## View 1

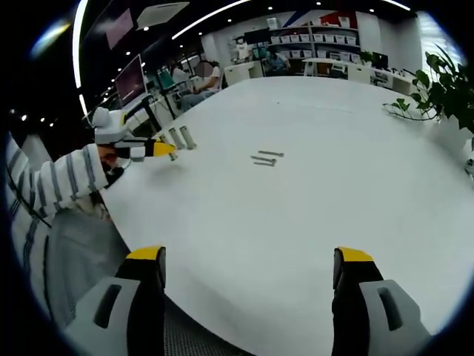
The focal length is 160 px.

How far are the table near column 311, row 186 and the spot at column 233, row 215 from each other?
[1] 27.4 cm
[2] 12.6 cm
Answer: 2
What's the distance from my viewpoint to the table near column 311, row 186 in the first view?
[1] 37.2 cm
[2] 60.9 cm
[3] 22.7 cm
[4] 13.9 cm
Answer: 3
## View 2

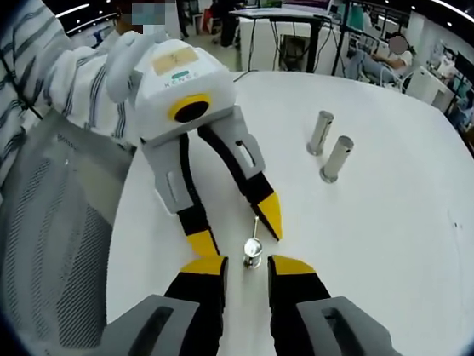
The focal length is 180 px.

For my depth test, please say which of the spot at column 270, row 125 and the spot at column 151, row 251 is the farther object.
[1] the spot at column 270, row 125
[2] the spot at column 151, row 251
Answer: 1
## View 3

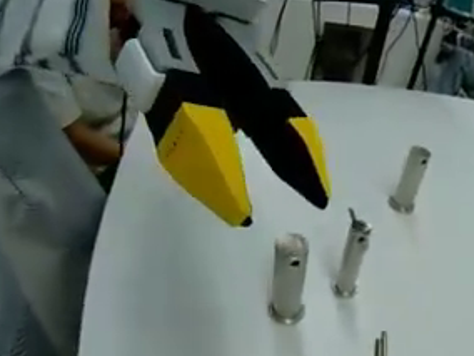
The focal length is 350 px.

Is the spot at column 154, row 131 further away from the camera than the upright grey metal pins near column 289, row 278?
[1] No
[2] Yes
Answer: 1
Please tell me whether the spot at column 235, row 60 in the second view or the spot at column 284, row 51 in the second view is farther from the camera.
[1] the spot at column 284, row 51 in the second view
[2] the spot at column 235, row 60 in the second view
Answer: 2
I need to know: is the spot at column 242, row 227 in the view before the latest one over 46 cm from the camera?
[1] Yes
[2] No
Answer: 2
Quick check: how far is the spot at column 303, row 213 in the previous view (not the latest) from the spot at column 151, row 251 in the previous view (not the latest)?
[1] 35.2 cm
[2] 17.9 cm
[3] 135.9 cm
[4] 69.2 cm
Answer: 2
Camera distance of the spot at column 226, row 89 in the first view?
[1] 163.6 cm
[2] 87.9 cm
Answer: 2
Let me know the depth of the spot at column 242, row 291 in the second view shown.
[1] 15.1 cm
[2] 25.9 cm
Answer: 1
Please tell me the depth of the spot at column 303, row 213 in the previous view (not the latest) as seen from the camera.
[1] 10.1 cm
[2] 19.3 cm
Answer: 2
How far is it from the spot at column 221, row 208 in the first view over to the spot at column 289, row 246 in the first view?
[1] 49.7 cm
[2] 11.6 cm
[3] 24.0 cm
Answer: 2
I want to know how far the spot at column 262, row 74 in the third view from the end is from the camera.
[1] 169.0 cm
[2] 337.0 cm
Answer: 2
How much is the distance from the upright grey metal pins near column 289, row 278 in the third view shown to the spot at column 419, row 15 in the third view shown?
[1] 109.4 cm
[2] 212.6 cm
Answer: 2
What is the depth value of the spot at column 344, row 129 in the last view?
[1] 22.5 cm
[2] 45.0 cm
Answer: 2
